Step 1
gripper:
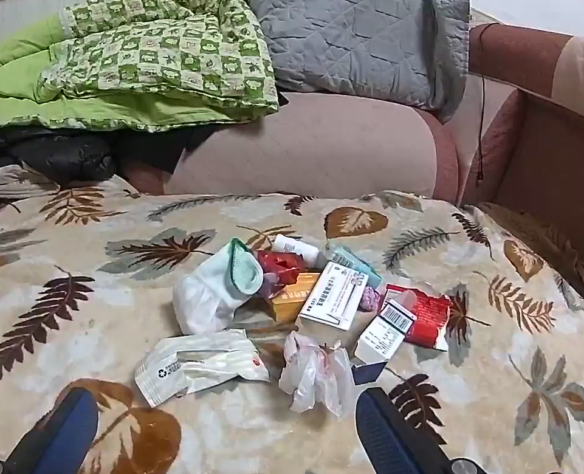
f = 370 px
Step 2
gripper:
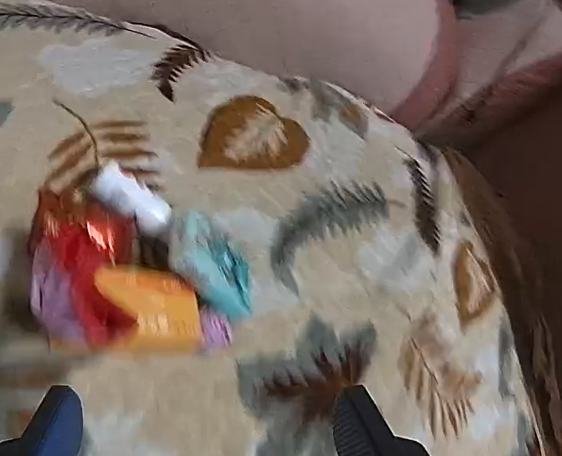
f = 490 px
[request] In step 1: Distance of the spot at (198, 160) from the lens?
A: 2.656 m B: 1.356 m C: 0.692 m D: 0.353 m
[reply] C
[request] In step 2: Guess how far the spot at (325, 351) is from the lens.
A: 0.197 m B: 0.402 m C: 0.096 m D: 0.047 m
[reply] B
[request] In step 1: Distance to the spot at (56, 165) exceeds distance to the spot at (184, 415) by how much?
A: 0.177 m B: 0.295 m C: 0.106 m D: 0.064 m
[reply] B
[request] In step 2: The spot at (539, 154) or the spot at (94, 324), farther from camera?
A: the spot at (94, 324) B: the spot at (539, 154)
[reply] B
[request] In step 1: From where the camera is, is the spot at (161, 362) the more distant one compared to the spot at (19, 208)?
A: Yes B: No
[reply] B
